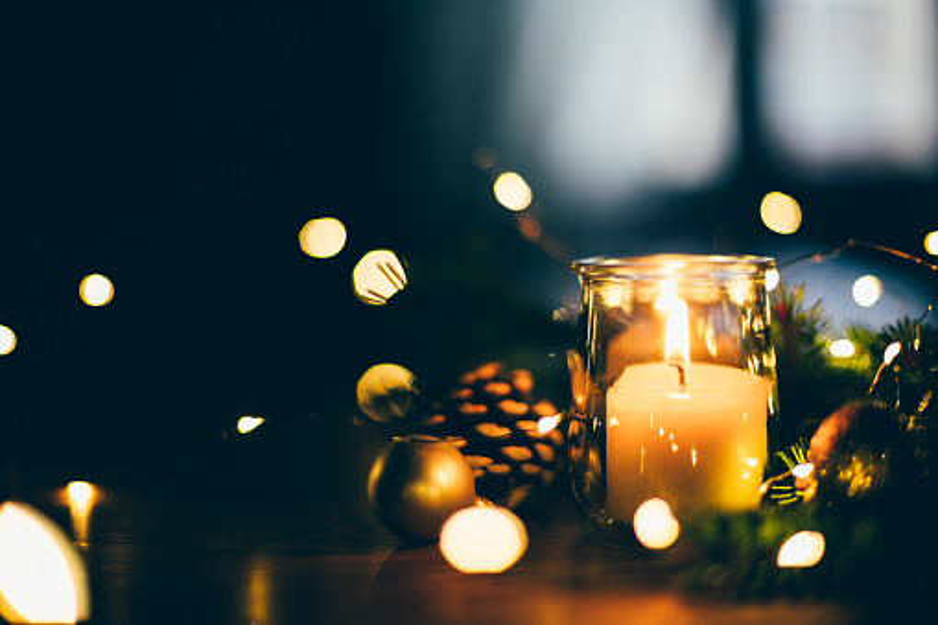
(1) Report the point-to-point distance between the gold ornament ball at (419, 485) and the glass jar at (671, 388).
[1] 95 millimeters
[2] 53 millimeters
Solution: 1
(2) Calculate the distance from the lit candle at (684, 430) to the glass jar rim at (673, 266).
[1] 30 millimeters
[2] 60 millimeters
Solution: 2
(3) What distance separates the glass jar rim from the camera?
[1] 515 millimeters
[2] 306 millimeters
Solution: 1
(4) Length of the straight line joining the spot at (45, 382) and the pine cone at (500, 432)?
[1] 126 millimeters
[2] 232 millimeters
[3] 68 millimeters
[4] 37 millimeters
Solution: 2
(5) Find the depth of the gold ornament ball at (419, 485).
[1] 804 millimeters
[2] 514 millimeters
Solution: 2
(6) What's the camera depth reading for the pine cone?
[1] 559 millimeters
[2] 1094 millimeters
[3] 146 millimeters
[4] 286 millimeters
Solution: 1
